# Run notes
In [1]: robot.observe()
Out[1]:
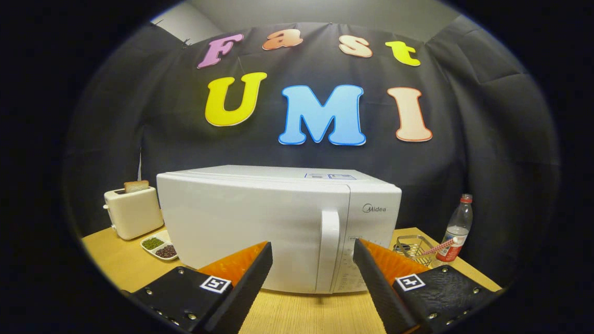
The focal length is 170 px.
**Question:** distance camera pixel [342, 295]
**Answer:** Approx. 21.4 cm

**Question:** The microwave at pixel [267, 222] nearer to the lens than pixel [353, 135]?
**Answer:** Yes

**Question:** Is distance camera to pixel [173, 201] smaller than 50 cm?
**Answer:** Yes

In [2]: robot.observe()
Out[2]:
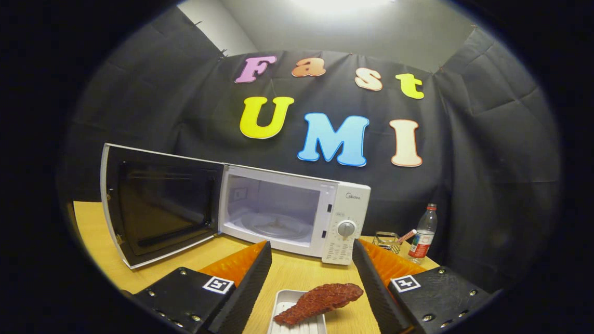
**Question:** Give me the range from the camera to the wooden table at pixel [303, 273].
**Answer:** Approx. 30.3 cm

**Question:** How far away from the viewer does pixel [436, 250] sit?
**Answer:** Approx. 53.3 cm

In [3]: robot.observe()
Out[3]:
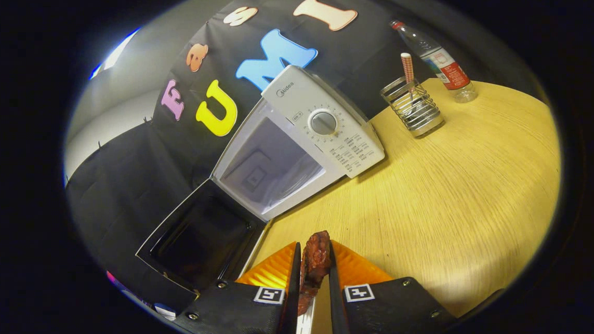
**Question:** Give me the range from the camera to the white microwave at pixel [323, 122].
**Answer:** Approx. 24.6 cm

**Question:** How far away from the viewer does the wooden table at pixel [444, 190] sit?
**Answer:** Approx. 12.7 cm

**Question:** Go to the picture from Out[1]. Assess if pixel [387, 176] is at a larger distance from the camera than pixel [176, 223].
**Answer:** Yes

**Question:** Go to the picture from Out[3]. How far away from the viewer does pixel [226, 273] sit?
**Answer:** Approx. 29.5 cm

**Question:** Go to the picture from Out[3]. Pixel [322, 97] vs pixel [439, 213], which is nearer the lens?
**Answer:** Pixel [439, 213]

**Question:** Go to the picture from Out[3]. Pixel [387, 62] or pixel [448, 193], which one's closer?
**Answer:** Pixel [448, 193]

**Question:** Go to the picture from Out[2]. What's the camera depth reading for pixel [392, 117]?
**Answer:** Approx. 78.1 cm

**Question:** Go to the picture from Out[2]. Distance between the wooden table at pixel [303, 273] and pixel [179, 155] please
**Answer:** Approx. 107.3 cm

